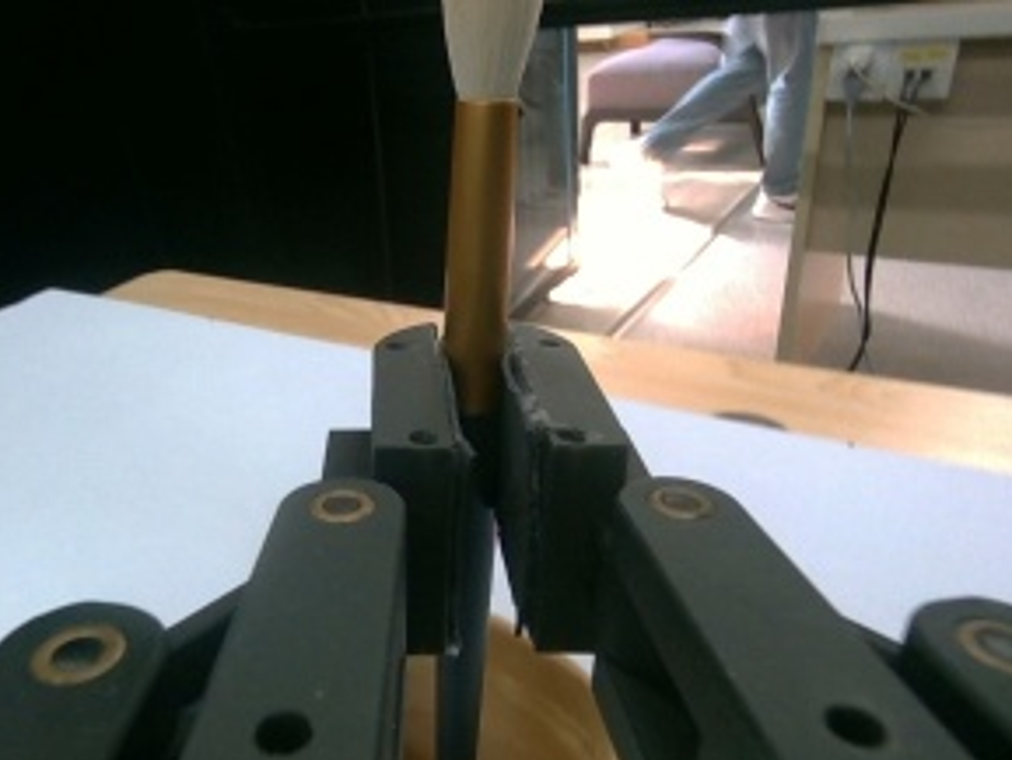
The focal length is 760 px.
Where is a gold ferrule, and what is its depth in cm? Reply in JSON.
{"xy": [484, 120], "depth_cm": 9.8}
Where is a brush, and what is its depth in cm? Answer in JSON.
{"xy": [495, 68], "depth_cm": 9.6}
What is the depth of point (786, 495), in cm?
30.4
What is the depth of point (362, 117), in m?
1.369
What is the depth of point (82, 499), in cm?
36.2
